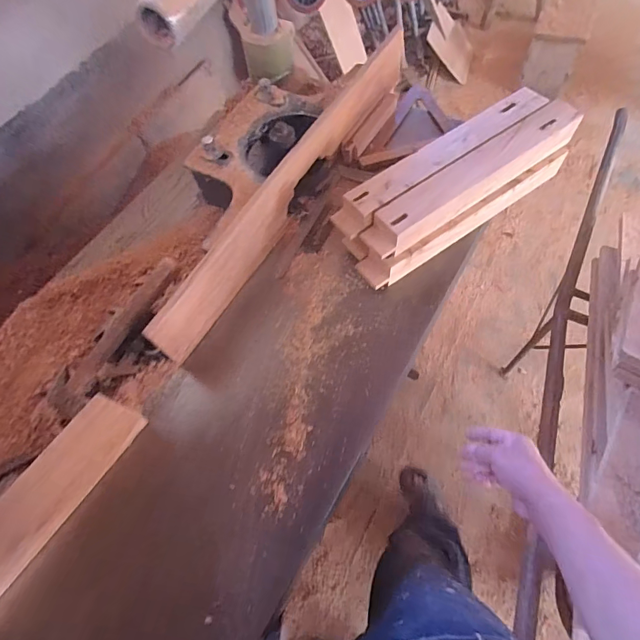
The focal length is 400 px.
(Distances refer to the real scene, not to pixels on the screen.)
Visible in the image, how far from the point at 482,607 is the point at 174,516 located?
446 millimetres

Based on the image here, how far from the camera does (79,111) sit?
1372mm

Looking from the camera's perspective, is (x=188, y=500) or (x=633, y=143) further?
(x=633, y=143)

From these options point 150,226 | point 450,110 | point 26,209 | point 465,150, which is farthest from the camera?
point 450,110

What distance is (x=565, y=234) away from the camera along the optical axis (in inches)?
68.58

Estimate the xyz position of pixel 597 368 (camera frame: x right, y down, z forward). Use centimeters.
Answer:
(61.8, 10.8, 88.8)

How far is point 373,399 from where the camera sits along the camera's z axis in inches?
25.03

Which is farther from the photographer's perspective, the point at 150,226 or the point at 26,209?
the point at 26,209

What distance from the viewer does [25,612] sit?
568 mm

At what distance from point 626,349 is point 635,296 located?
0.140 meters

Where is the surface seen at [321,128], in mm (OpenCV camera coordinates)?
(2, -366, 763)

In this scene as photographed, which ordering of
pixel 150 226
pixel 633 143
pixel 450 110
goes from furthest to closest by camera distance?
1. pixel 450 110
2. pixel 633 143
3. pixel 150 226

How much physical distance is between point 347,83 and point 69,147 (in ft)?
3.718

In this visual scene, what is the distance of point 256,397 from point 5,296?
1101 mm

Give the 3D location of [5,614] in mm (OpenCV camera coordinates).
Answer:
(-447, 418, 566)

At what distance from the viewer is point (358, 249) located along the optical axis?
73.6 cm

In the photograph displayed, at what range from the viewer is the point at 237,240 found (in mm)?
679

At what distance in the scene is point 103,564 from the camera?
1.900 ft

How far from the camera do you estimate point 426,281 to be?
0.719 meters

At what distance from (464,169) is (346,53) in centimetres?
147.0

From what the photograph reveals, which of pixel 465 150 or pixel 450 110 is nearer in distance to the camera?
pixel 465 150

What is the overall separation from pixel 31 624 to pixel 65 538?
0.368ft

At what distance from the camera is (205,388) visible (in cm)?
67.2
